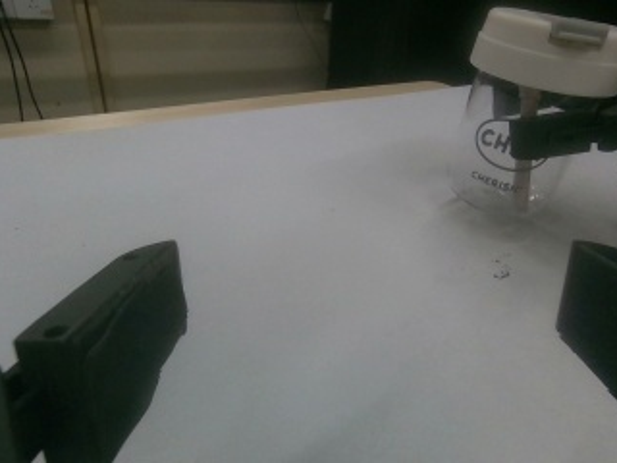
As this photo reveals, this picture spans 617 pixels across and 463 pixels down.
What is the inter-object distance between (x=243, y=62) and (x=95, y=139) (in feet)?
4.448

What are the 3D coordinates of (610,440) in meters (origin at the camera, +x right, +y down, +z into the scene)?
(0.119, 0.082, 0.157)

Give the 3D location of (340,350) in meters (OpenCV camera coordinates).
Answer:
(0.014, 0.053, 0.186)

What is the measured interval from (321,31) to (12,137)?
157.1cm

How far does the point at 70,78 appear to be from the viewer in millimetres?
1275

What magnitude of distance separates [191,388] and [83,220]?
0.467ft

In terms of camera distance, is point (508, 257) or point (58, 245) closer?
point (58, 245)

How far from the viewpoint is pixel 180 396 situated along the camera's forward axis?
0.530 ft

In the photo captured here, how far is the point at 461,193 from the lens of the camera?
0.283 metres

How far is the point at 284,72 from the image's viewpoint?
1701 mm

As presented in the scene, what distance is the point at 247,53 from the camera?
5.155ft

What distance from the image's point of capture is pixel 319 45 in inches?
67.73

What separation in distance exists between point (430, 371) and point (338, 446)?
5.4cm

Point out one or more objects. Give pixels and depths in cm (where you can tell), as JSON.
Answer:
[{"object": "wide cream lid", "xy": [550, 53], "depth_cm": 20.9}, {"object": "clear glass jar", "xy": [502, 168]}]

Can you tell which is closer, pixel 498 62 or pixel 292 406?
pixel 292 406

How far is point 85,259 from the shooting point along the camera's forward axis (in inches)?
8.86

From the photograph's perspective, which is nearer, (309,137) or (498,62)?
(498,62)

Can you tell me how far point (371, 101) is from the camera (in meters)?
0.511
